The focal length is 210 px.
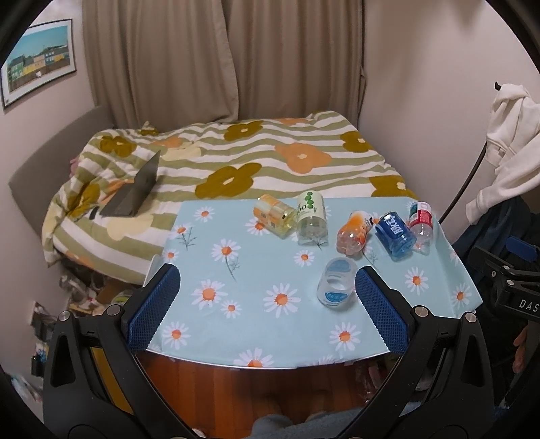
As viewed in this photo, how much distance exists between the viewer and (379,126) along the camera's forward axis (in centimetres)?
120.1

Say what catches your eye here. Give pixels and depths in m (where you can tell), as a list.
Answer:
- pale blue label (336,283): 0.294 m
- deep blue labelled cup (396,235): 0.370 m
- orange printed cup (354,232): 0.375 m
- yellow-orange labelled clear cup (274,214)
- red label (421,220): 0.387 m

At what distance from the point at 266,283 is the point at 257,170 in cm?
62.2

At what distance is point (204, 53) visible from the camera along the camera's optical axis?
111.5 cm

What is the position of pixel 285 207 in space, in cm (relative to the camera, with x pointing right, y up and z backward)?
(3.6, -0.1, -43.3)

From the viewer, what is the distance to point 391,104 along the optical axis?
1008 mm

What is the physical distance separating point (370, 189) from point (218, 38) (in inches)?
50.60

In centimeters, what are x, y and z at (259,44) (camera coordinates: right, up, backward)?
(-6.3, 116.3, -115.5)

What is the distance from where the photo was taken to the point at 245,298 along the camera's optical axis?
13.65 inches

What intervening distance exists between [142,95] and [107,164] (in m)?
0.780

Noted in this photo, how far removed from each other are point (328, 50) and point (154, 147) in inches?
57.12

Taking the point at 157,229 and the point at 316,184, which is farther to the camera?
the point at 316,184

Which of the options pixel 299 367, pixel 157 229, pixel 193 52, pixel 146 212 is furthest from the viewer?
pixel 193 52

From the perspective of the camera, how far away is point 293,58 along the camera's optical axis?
4.083 ft

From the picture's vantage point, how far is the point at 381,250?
0.406 metres

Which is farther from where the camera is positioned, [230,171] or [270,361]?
[230,171]

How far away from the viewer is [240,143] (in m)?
1.173

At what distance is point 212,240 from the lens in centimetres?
44.4
